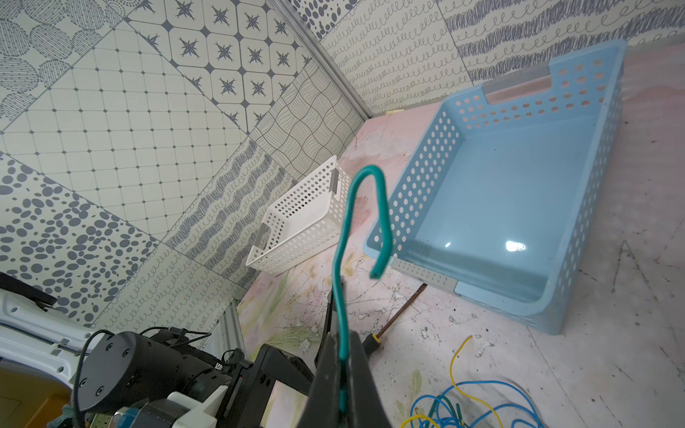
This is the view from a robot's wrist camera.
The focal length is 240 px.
1. From the camera, how far is pixel (499, 242)?
29.3 centimeters.
2. Let me know the depth of pixel (124, 387).
20.5 centimeters.
3. Estimate the camera's range to pixel (127, 110).
55.8 centimeters.
4. Between pixel (228, 402) and pixel (316, 177), how much farther out is the latter?
43.4 centimeters.
5. Depth of pixel (83, 309) from the viewer?
57.5 centimeters.
6. In this photo, does pixel (205, 276) lie less than 90 centimeters from the point the shot was taken from?
Yes.
7. Not the pixel distance, the real one: how far is pixel (205, 276) from pixel (499, 242)?
72.3 centimeters.
